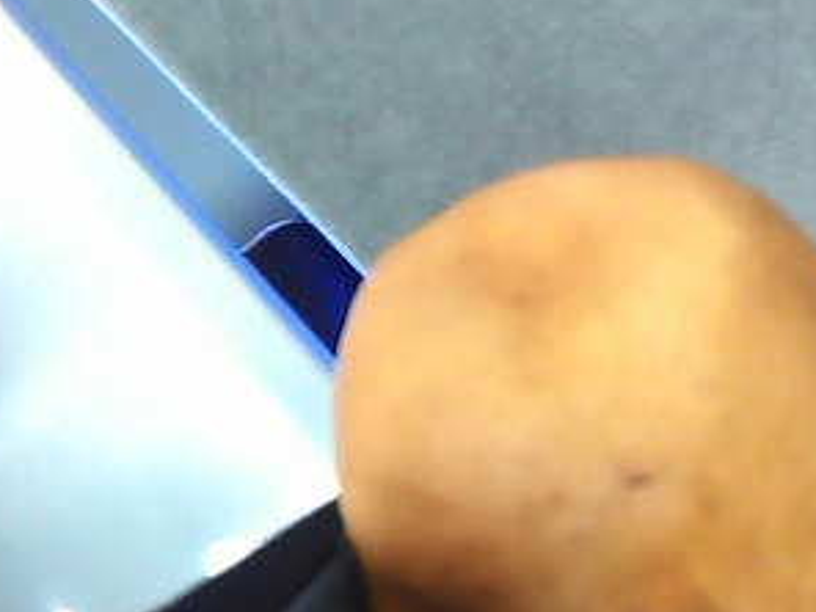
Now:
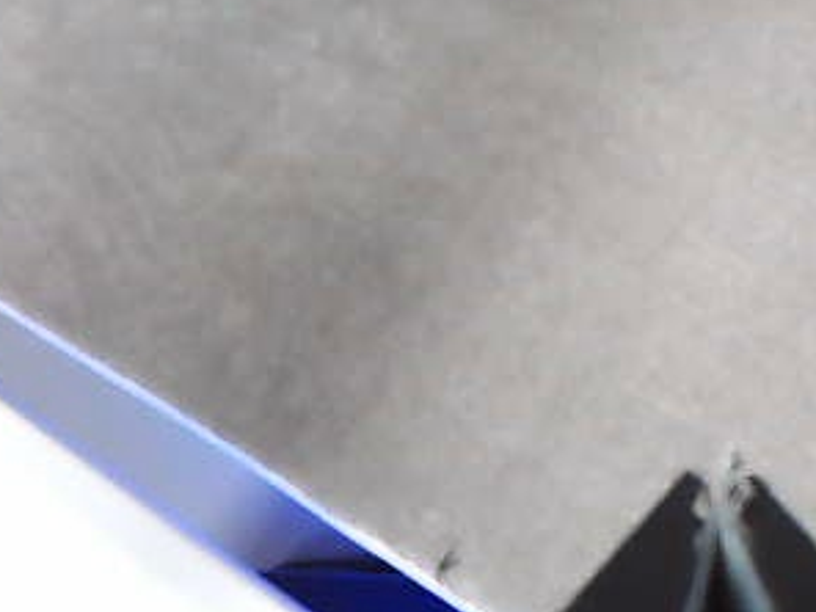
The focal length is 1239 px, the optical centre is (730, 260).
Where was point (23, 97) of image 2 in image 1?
out of view
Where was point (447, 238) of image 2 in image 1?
[641, 104]
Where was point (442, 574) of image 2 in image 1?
hidden
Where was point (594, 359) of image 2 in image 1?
hidden
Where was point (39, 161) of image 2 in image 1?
out of view
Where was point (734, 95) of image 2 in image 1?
out of view
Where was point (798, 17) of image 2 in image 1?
out of view
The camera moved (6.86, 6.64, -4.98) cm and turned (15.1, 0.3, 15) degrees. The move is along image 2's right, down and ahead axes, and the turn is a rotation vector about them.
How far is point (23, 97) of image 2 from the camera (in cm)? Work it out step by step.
Match in image 1: out of view, so can't triangulate
Depth by eye ≈ 45.1 cm
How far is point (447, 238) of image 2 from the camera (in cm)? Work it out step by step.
Match in image 1: (641, 104)
Lens distortion: small
Corrected for the turn = (641, 104) rotated by (-15.1, -0.3, -15) degrees = (639, 458)
Disparity in y = 458 − 238 = 220 px
Pixels from centre = 458 − 260 = 198 px
Depth = (focal length × move down − pixels from centre × move ahead) / disparity = (1239 × 6.64 − 198 × (-4.98)) / 220 = (8226.96 − (-986.04)) / 220 = 9213 / 220 = 41.9 cm
